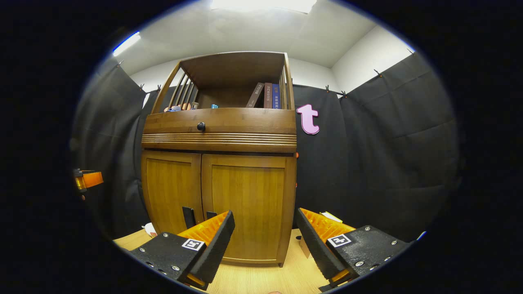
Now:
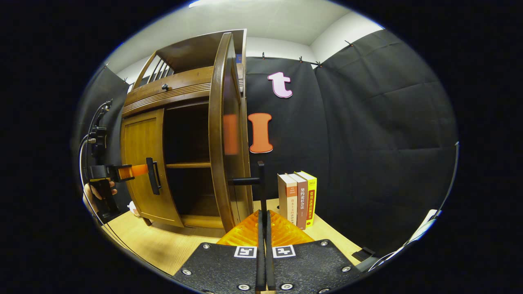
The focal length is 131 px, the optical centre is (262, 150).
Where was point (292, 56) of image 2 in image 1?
[318, 85]
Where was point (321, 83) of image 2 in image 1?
[346, 118]
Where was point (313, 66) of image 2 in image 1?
[338, 96]
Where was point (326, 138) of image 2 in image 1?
[346, 175]
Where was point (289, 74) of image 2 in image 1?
[316, 107]
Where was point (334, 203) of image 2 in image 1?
hidden
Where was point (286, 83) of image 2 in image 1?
[314, 117]
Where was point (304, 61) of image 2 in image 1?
[330, 91]
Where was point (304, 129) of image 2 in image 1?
[327, 167]
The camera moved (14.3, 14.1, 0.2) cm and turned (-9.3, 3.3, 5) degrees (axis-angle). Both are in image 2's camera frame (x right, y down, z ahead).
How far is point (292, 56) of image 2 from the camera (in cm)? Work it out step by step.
Same point in image 1: (318, 85)
Lens distortion: too large to triangulate
Depth: about 131.0 cm
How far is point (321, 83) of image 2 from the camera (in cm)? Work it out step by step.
Same point in image 1: (346, 118)
Lens distortion: too large to triangulate
Depth: about 102.5 cm
